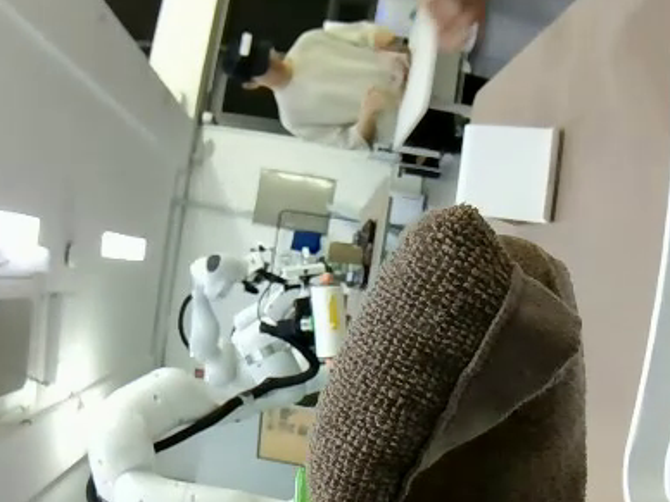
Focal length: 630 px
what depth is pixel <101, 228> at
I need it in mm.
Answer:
I'd say 3887 mm.
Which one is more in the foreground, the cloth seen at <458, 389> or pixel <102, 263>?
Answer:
It looks like the cloth seen at <458, 389> is nearer.
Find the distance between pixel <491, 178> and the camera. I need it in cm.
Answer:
71.0 cm or so.
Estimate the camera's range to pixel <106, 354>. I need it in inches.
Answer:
Depth: 164.8 in.
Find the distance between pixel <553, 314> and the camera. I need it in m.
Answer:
About 0.129 m from the camera.
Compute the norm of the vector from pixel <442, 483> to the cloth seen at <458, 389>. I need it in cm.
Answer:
It's about 3.5 cm.
